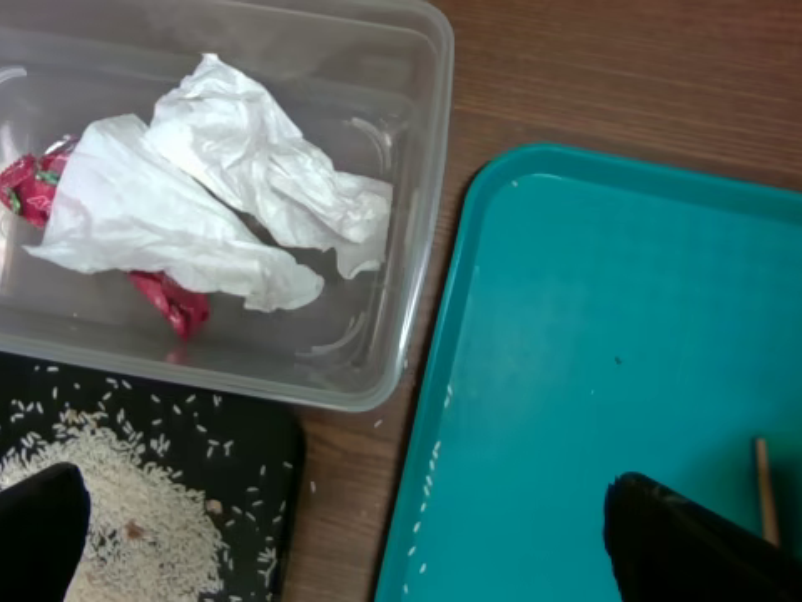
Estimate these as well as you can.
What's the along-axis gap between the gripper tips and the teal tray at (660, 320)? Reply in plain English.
The forward distance from the fingertips along the approach axis to the teal tray is 8.5 in.
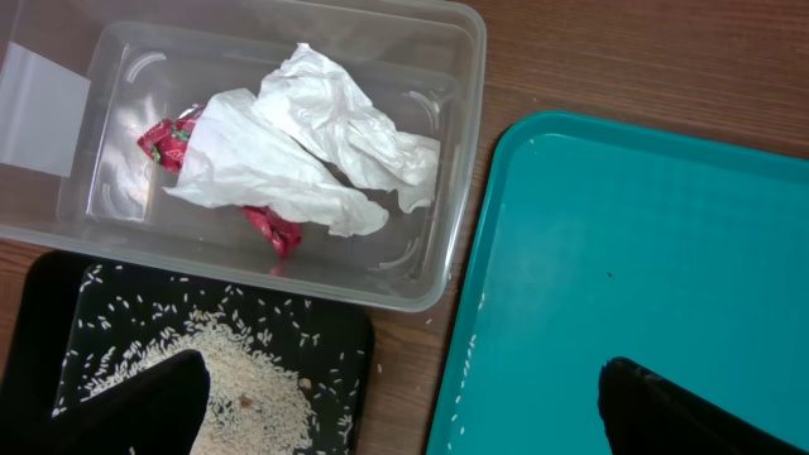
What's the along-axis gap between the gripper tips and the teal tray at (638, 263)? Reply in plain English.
The forward distance from the fingertips along the approach axis to the teal tray is 8.3 in.
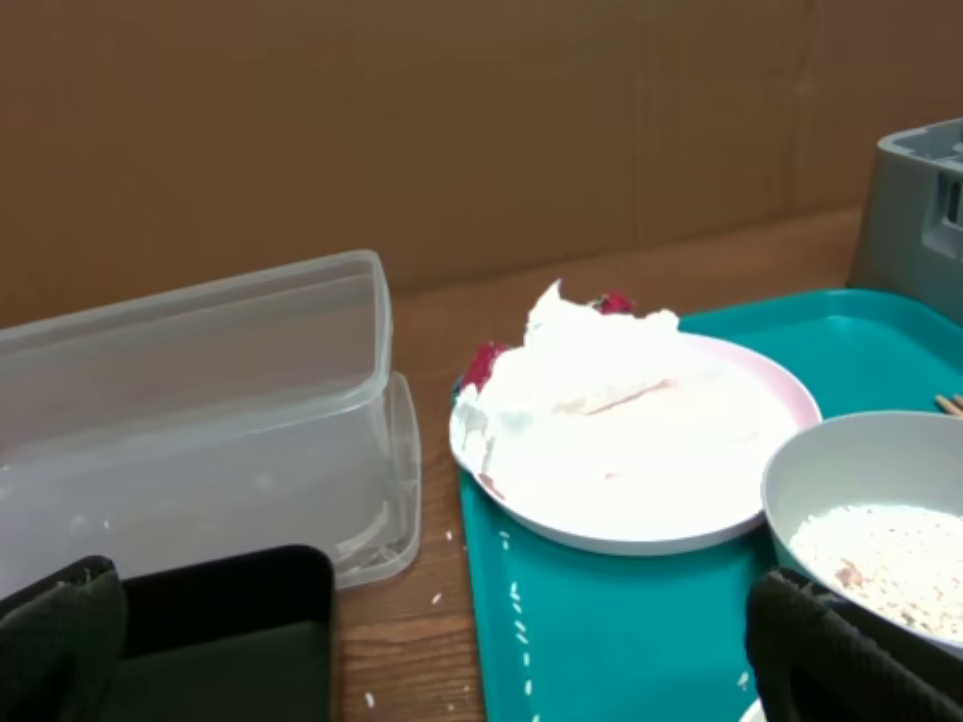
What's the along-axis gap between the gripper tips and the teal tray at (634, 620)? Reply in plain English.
The forward distance from the fingertips along the approach axis to the teal tray is 5.0 in.
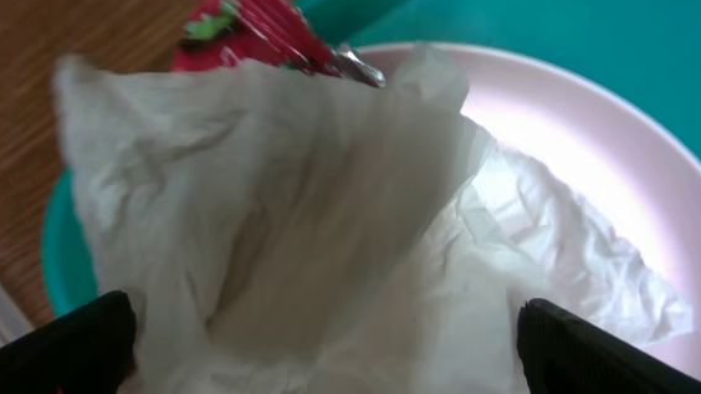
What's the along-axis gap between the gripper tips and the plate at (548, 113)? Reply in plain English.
The forward distance from the fingertips along the approach axis to the plate at (548, 113) is 1.3 in.
